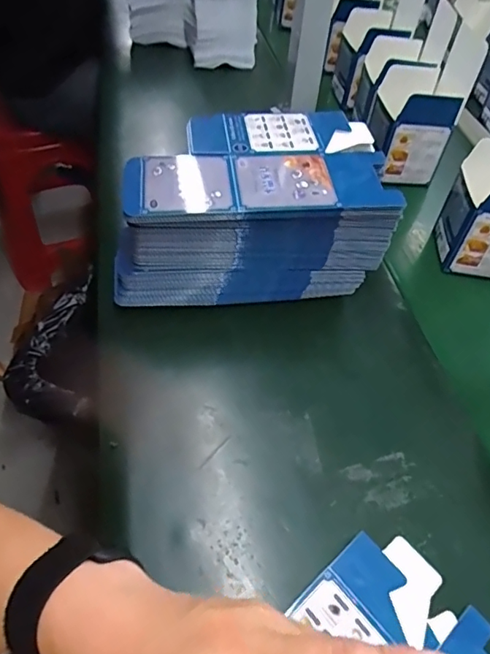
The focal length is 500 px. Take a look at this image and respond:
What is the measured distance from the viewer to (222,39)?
773mm

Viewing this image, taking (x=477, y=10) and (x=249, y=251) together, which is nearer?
(x=249, y=251)

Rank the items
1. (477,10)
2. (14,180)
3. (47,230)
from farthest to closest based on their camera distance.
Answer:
(47,230)
(14,180)
(477,10)

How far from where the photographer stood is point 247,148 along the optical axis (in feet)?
1.51

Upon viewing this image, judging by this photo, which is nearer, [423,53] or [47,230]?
[423,53]

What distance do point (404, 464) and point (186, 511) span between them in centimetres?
18.0

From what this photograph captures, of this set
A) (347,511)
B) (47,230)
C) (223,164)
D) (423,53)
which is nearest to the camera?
(347,511)

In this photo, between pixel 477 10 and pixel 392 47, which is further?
pixel 477 10

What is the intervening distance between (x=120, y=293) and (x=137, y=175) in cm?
11.2

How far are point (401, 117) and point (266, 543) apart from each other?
487 mm

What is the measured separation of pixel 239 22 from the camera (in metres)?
0.77

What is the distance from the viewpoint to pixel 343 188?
432 mm

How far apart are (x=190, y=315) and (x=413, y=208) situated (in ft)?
1.21

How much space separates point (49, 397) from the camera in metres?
0.67

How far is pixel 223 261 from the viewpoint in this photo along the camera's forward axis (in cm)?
46.6

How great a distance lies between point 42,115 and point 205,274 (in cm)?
98.2

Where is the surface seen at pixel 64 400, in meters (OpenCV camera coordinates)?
(-0.235, 0.095, 0.662)

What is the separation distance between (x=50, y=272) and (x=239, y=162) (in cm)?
98.0

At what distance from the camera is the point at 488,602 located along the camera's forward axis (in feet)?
1.16

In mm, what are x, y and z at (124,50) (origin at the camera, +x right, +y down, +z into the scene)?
(-196, -450, 803)

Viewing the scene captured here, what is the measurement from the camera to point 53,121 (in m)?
1.22

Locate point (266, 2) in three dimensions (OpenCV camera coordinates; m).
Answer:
(0.048, -0.705, 1.063)

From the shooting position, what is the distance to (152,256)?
45.5 centimetres
